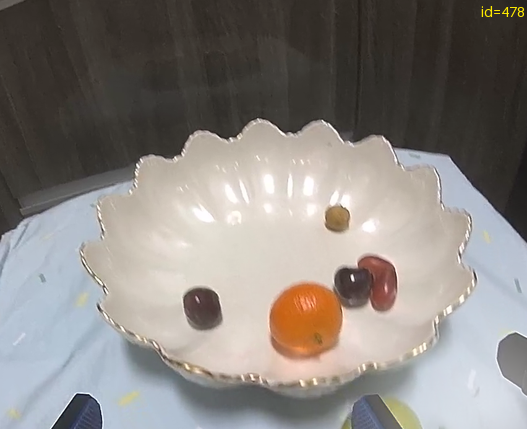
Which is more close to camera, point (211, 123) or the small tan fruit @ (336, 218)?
small tan fruit @ (336, 218)
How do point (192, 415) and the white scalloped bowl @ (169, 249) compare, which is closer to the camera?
point (192, 415)
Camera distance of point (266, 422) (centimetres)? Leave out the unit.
20.9
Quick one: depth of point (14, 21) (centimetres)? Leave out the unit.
39.5
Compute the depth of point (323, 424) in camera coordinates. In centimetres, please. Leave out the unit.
20.6
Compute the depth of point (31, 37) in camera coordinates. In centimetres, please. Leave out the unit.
41.7
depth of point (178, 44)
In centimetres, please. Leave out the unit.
49.1
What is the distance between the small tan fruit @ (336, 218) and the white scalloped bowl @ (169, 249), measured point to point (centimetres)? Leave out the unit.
14.9
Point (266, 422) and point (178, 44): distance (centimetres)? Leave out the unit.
48.0
